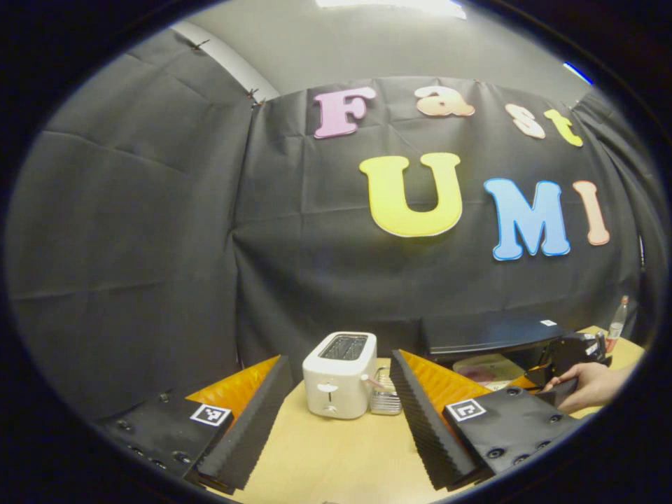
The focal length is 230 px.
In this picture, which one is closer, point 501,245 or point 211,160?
point 501,245

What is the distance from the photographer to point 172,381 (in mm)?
407

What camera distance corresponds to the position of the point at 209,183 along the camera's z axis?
70.5 centimetres

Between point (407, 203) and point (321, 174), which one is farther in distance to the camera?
point (321, 174)

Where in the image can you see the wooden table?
[333,455]

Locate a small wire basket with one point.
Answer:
(383, 400)

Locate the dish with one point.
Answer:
(487, 368)

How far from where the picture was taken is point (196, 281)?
1.968 ft

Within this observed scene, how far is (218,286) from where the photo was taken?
0.684 meters

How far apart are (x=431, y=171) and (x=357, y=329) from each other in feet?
2.209

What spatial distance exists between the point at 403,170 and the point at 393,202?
15.0 centimetres

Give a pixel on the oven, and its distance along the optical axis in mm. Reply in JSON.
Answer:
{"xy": [487, 335], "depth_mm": 360}

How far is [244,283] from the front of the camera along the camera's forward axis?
31.75 inches

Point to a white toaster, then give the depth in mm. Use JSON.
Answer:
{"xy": [339, 375], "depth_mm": 349}

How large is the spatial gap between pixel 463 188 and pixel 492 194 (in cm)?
11.2

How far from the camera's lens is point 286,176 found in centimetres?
83.7

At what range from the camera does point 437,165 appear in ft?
2.220

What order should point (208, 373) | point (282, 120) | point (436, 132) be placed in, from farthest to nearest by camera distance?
point (282, 120)
point (436, 132)
point (208, 373)

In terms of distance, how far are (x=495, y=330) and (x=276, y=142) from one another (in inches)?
44.02

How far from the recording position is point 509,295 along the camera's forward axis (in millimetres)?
570

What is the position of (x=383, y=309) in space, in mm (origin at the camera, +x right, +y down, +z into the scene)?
(156, 212, 691)

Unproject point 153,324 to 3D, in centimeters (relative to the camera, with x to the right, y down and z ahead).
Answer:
(-49.2, 21.9, 42.4)
